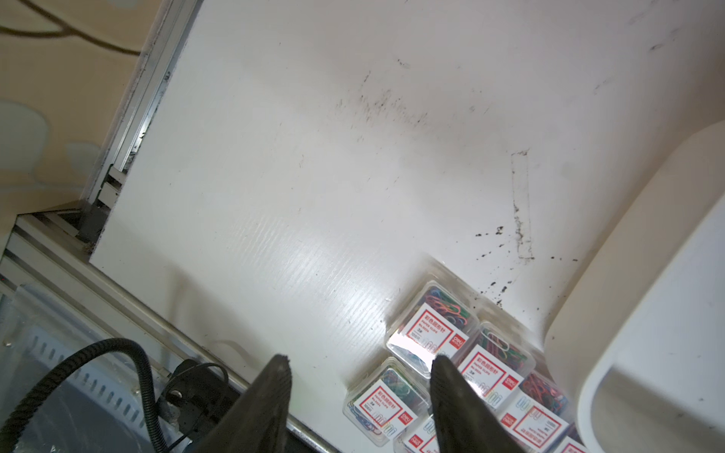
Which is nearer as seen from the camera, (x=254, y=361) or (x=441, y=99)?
(x=441, y=99)

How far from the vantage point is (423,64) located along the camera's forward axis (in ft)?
0.666

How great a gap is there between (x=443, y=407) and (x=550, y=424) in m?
0.207

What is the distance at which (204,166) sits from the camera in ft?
0.771

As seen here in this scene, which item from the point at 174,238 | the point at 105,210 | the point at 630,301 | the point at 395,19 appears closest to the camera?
the point at 630,301

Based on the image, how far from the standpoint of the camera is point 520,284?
22.1 cm

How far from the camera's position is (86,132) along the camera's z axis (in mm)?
264

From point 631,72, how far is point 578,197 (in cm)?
9.1

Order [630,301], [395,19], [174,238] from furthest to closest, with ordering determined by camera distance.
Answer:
1. [174,238]
2. [395,19]
3. [630,301]

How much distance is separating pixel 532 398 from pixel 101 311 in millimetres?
421

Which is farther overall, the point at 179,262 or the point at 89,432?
the point at 89,432

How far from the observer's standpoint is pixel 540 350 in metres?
0.229

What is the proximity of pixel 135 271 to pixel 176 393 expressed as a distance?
0.124m

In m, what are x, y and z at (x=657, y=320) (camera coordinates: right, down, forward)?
(0.243, 0.073, 0.211)

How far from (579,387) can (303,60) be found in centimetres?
29.2

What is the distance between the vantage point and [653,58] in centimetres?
18.7

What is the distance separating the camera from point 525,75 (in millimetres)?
197

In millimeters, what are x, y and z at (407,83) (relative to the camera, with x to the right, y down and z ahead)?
(36, -109, 206)

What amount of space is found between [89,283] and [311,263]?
24.0 centimetres

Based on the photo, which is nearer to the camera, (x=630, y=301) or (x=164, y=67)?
(x=630, y=301)

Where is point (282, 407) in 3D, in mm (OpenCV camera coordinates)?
(-27, 58, 88)

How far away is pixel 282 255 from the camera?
0.240m

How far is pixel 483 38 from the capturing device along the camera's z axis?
0.196 m
